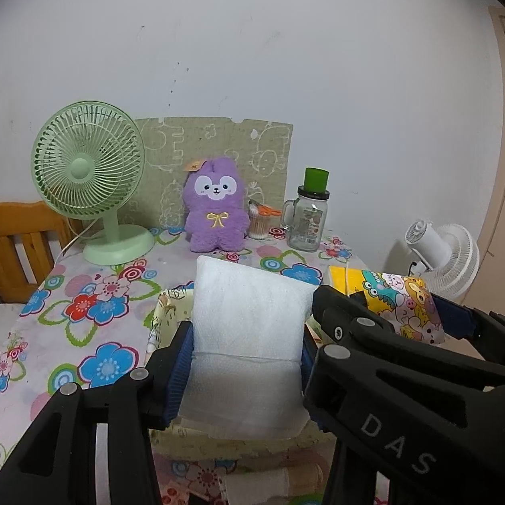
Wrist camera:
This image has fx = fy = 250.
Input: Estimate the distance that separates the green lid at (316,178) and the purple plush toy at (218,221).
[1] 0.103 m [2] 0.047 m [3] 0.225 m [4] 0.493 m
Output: 3
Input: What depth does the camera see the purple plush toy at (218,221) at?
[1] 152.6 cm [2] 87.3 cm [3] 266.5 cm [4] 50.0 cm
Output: 4
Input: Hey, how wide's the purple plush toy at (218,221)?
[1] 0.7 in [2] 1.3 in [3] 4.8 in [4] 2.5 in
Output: 3
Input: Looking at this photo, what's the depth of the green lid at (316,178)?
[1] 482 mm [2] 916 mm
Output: 1
